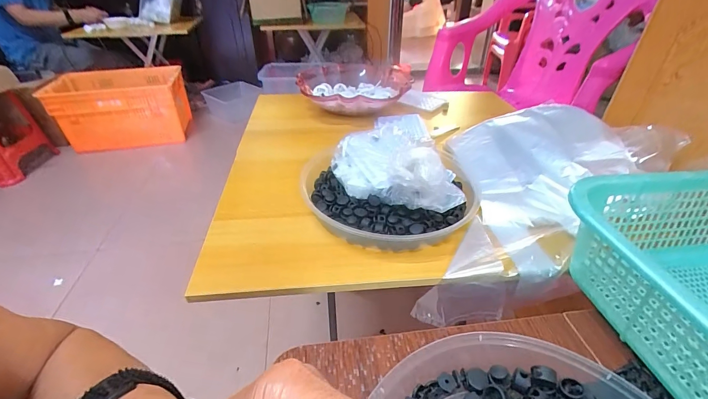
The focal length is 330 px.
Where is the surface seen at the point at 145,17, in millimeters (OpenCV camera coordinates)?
(-1032, -901, 1647)

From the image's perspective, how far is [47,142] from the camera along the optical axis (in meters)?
1.501

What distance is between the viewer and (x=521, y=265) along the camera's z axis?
0.374 m

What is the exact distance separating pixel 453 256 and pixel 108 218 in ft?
5.714

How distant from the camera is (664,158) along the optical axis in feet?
1.563

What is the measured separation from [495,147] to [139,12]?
1.929m

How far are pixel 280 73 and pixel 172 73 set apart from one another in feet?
1.875

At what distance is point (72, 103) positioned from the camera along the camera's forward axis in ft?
4.514

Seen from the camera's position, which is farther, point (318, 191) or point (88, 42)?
point (88, 42)

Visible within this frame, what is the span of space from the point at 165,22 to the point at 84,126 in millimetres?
621

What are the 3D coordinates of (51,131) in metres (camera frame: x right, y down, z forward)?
(-1.343, -0.300, 1.473)

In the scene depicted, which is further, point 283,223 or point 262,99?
point 262,99

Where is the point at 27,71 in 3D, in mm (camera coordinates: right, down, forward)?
(-1483, -582, 1509)

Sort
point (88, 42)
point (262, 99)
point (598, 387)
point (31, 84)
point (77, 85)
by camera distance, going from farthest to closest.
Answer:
1. point (88, 42)
2. point (77, 85)
3. point (31, 84)
4. point (262, 99)
5. point (598, 387)

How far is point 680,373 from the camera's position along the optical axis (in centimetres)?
25.2

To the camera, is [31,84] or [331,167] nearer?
[331,167]

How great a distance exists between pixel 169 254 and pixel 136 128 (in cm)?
60.9

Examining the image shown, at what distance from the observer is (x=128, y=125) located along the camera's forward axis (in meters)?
1.460

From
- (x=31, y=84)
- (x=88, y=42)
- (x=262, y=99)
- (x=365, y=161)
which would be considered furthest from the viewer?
(x=88, y=42)

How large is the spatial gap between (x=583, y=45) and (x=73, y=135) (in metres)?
2.067

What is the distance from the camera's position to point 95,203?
5.126 feet

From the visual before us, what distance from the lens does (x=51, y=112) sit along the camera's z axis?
4.485 feet

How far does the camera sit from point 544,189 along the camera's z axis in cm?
45.6
